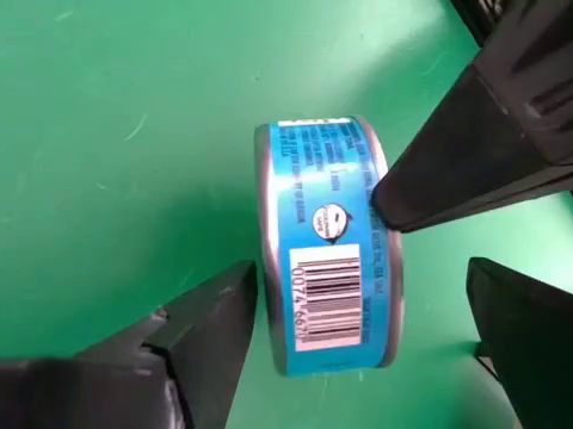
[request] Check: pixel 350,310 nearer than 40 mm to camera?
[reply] Nope.
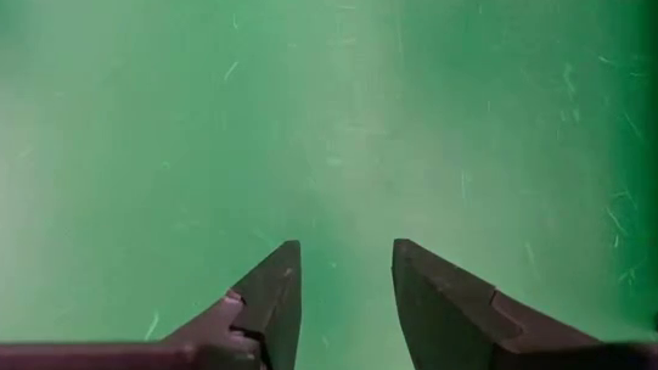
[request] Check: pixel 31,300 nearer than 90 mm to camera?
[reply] Nope.
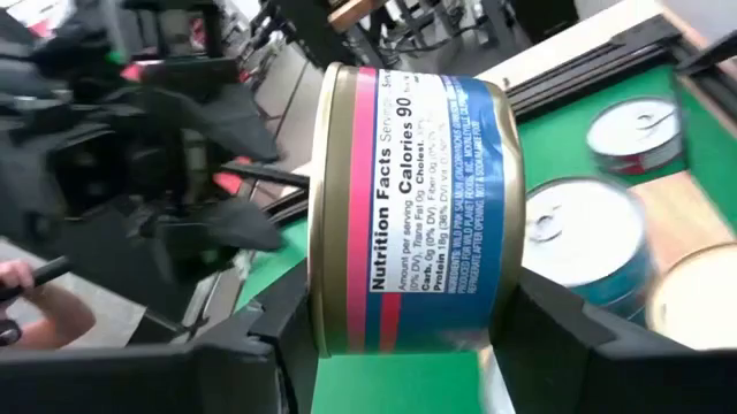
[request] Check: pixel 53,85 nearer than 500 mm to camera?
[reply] Yep.
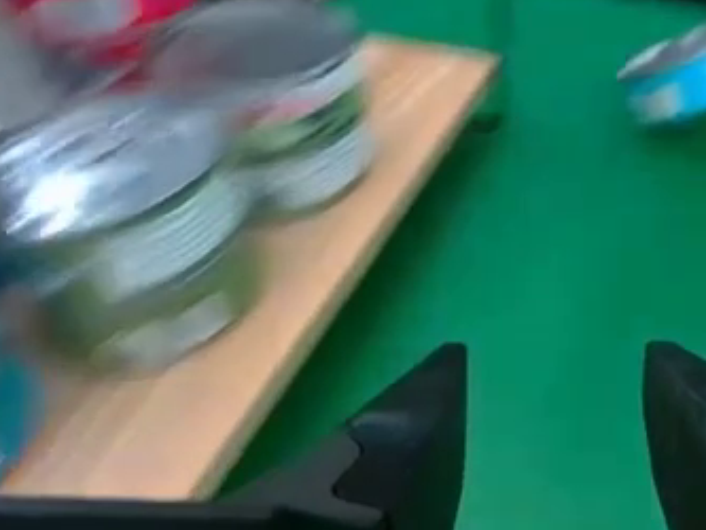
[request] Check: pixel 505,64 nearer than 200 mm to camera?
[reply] Nope.
